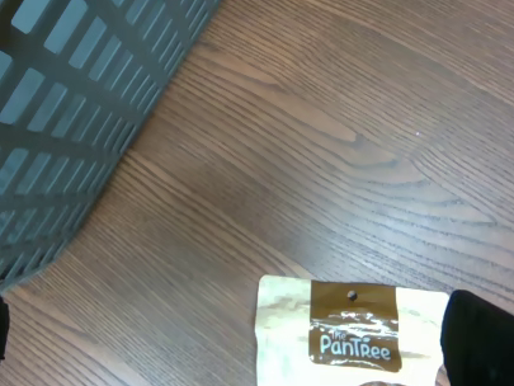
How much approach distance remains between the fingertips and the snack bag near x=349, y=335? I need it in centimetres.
17.5 cm
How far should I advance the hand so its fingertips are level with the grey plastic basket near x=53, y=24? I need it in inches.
4.0 in
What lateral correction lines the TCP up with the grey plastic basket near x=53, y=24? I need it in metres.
0.066 m left
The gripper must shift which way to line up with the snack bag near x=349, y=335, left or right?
right
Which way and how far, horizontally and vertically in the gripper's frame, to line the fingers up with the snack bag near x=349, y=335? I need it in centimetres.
10.8 cm right, 20.4 cm down
